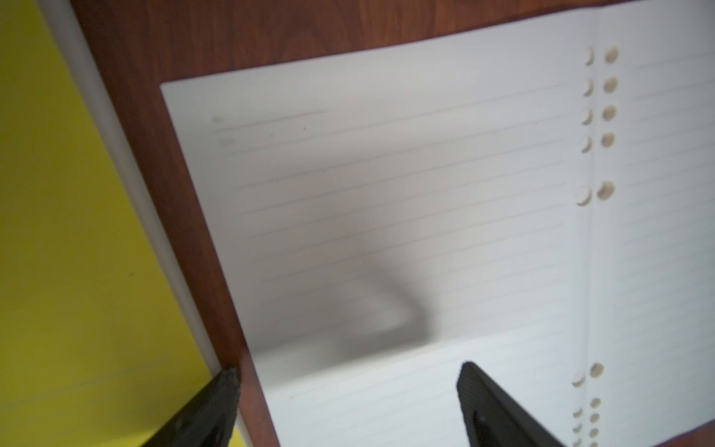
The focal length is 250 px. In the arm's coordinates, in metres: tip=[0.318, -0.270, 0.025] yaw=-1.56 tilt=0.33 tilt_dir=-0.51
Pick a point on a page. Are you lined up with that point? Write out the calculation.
Page: at (388, 171)
Going straight down, the gripper lands at: (349, 349)
Error right in the picture ~ 0.015 m
Error up in the picture ~ 0.069 m
Picture right, in the arm's axes = (cos(yaw), sin(yaw)) = (cos(-1.56), sin(-1.56)) = (0.011, -1.000)
Picture up, in the arm's axes = (-sin(yaw), cos(yaw)) = (1.000, 0.011)
Move = error right * picture right + error up * picture up = 0.015 * (0.011, -1.000) + 0.069 * (1.000, 0.011) = (0.069, -0.014) m
New position = tip + move = (0.318, -0.270) + (0.069, -0.014) = (0.387, -0.284) m
Distance to move = sqrt(0.069**2 + (-0.014)**2) = 0.070 m
Lined up (within 0.02 m)? 0.070 >= 0.02, so no
